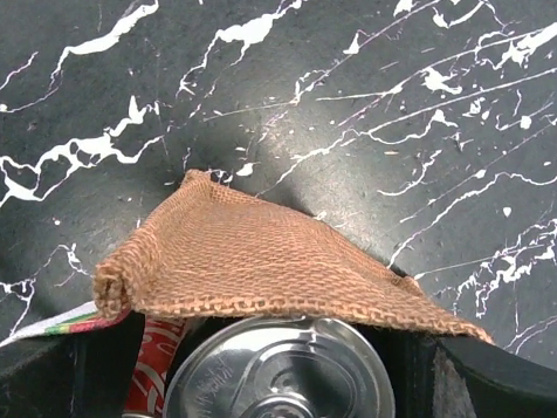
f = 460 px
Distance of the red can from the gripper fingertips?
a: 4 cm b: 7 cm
a: 4 cm
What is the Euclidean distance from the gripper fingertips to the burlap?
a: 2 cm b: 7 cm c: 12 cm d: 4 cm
a: 2 cm
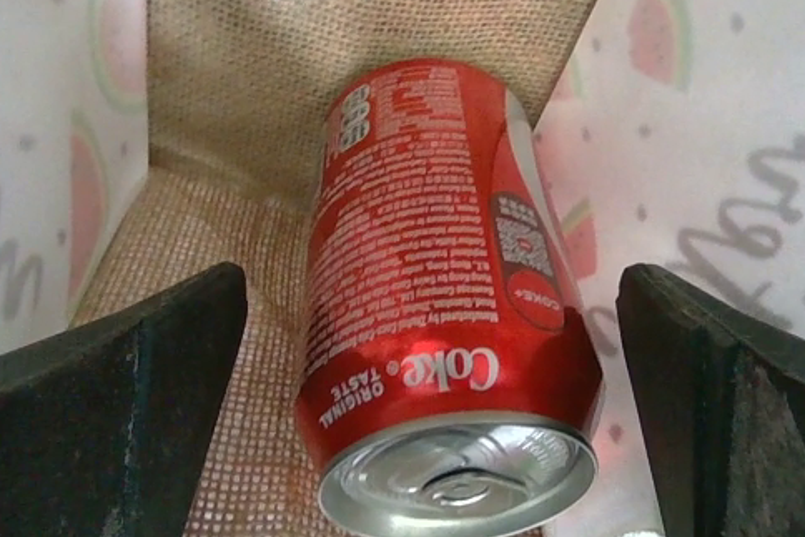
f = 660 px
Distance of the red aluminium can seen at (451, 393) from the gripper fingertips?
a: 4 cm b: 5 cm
a: 4 cm
